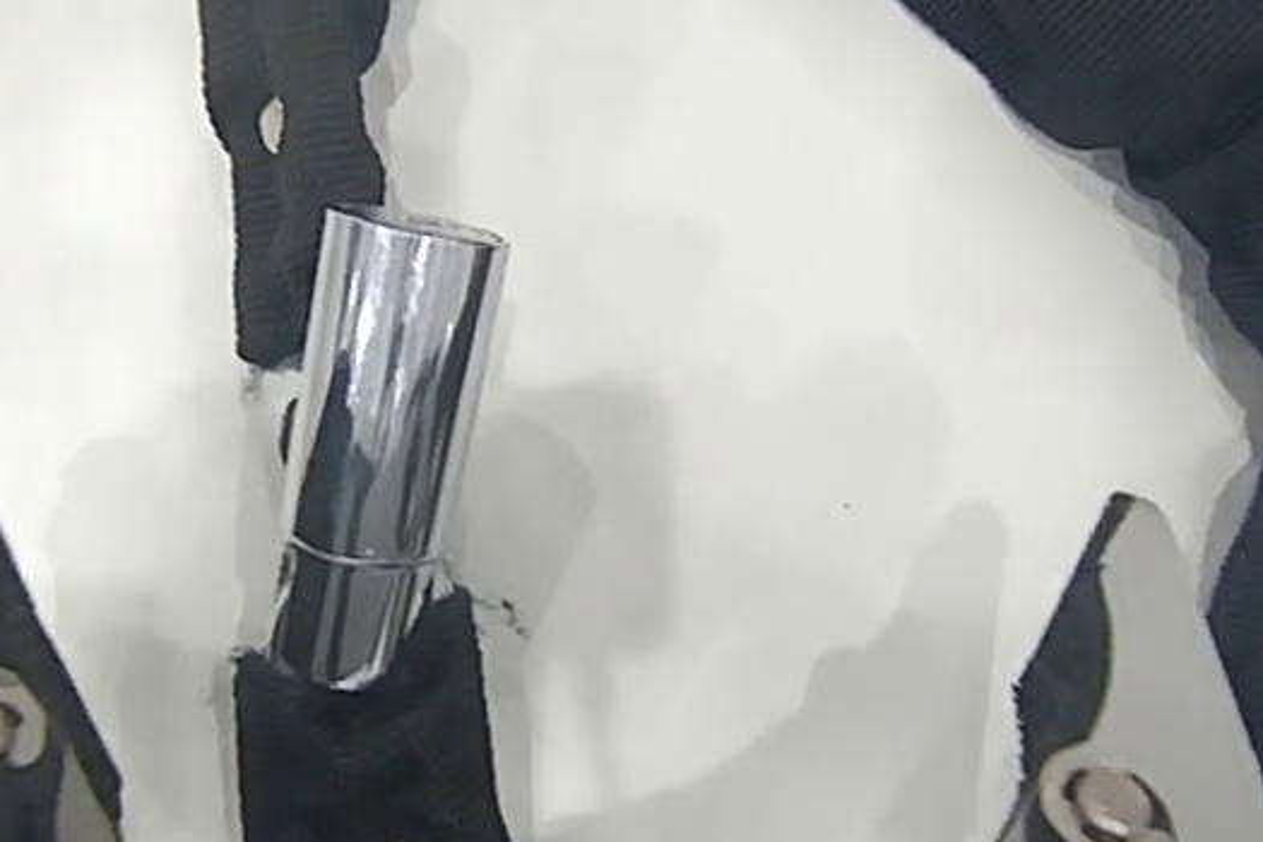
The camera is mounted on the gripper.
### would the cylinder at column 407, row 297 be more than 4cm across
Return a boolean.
false

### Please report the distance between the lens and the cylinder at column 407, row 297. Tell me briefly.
From the lens, the cylinder at column 407, row 297 is about 11.0cm away.

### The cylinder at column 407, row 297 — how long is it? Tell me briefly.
From one end to the other, the cylinder at column 407, row 297 is roughly 4.7cm.

